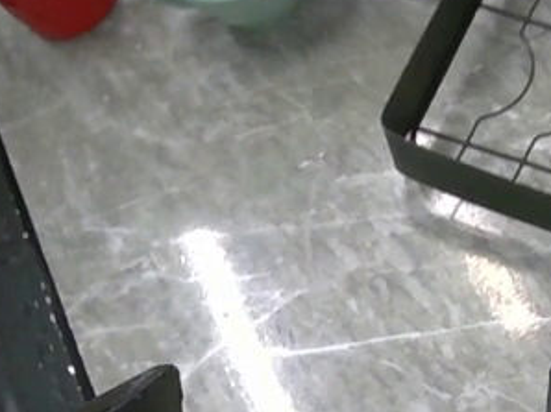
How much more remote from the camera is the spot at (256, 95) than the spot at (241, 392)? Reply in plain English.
Measured from the camera, the spot at (256, 95) sits behind the spot at (241, 392) by 76 mm.

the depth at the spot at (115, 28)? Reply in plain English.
The camera is separated from the spot at (115, 28) by 567 mm.

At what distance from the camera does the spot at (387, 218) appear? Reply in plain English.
The distance between the lens and the spot at (387, 218) is 445 mm.

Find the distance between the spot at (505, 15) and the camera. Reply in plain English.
The z-distance from the camera to the spot at (505, 15) is 453 mm.

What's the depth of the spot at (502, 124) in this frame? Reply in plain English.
Measured from the camera, the spot at (502, 124) is 441 mm away.

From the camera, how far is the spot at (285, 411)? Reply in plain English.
Looking through the camera, the spot at (285, 411) is about 419 mm away.

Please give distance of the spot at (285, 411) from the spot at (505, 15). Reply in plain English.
distance from the spot at (285, 411) to the spot at (505, 15) is roughly 278 mm

